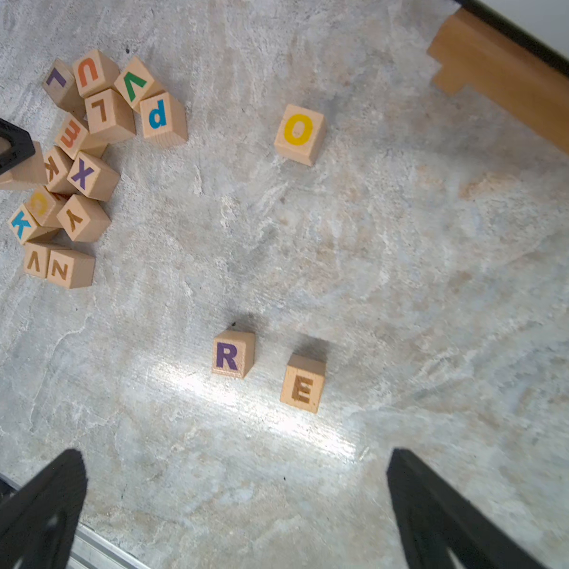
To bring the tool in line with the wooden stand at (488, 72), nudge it right.
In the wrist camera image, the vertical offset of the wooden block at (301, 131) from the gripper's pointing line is 77 mm up.
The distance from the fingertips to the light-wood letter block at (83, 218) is 275 mm.
